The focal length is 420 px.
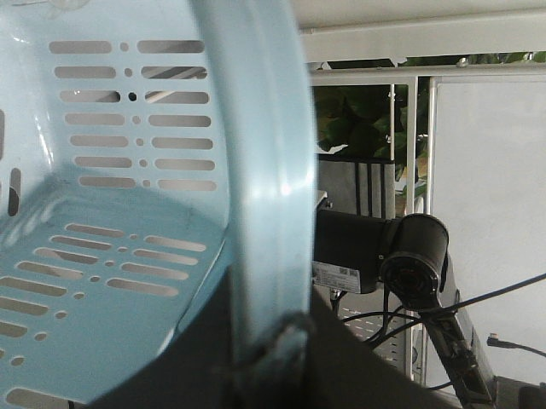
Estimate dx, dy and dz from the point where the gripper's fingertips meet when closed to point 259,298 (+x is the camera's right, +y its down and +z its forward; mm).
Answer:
(-1, -10, -45)

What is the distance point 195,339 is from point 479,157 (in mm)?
1167

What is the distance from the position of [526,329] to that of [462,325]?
37.95 inches

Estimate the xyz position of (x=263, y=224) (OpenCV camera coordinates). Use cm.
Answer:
(0.0, 0.7, 7.2)

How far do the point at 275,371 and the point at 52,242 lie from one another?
274mm

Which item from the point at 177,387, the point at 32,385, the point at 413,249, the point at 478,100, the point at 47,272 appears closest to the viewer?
the point at 177,387

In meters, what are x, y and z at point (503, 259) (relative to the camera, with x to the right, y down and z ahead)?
(0.665, 0.202, 1.174)

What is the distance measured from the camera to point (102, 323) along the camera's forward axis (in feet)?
0.83

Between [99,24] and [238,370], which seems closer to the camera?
[238,370]

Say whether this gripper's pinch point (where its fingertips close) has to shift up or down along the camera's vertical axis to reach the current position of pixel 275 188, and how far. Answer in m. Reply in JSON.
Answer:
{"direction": "up", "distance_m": 0.030}

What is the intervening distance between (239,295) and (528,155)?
117.0 cm

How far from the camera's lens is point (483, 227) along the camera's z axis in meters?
1.16

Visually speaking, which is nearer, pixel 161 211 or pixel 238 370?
pixel 238 370

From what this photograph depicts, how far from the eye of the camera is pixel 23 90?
0.978 ft

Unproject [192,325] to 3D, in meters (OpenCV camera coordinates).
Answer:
(-0.015, 0.029, 0.087)

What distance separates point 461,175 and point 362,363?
1177 millimetres

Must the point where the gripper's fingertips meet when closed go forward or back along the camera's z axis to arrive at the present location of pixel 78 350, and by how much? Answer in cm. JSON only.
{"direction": "forward", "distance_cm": 11.5}

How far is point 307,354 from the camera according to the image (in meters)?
0.08

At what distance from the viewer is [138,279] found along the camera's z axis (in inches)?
11.28

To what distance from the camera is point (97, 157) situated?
0.33 meters

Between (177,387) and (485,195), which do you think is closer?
(177,387)

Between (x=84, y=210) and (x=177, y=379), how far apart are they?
293 mm

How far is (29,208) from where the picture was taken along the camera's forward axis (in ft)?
1.03

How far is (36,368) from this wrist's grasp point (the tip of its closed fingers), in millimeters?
169

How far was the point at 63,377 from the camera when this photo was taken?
0.22 m

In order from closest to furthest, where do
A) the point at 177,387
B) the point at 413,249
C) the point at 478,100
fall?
the point at 177,387
the point at 413,249
the point at 478,100

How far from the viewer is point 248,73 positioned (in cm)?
6.9
